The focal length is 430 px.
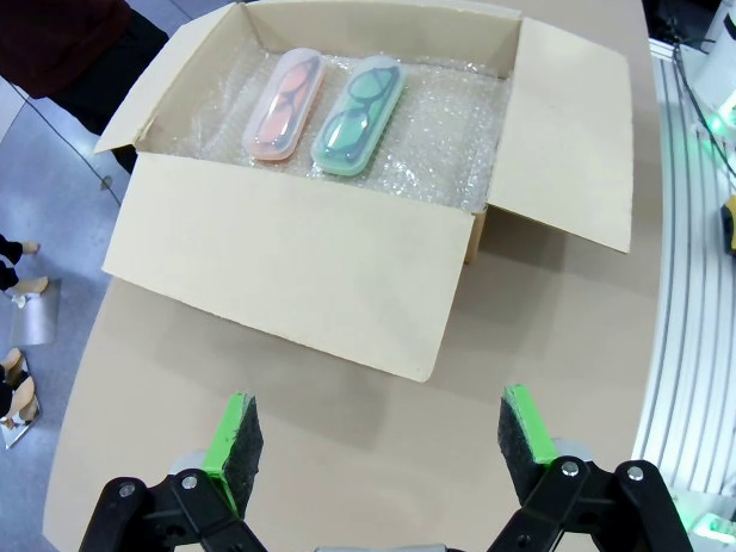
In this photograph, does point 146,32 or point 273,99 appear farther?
point 146,32

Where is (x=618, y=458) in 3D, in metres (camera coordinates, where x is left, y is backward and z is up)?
(-0.225, -0.319, -0.164)

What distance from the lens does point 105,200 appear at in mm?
1686

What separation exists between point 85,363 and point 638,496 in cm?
54.3

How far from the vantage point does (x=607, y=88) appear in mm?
343

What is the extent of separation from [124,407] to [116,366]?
4.8 cm

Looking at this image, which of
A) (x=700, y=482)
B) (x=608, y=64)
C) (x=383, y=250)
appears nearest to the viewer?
(x=383, y=250)

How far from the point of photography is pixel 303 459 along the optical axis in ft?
1.204

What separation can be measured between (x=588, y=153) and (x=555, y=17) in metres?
0.347

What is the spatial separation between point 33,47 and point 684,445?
1.301 metres

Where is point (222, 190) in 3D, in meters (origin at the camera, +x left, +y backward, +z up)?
(0.130, -0.366, 0.077)

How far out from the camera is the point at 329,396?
38.3 cm

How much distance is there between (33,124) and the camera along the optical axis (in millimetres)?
2093

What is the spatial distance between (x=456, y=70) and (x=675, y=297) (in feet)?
1.381

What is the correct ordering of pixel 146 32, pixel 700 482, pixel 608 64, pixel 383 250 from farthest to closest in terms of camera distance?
pixel 146 32 > pixel 700 482 > pixel 608 64 > pixel 383 250

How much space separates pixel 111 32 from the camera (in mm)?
731

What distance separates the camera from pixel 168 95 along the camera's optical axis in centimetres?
42.5

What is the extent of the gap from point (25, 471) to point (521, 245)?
2.051m

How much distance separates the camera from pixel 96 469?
0.391 meters

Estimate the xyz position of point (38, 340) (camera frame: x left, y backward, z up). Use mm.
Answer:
(1454, -1504, -279)

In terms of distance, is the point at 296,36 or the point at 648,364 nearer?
the point at 648,364

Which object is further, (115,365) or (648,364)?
(115,365)

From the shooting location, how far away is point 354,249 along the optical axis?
12.93 inches
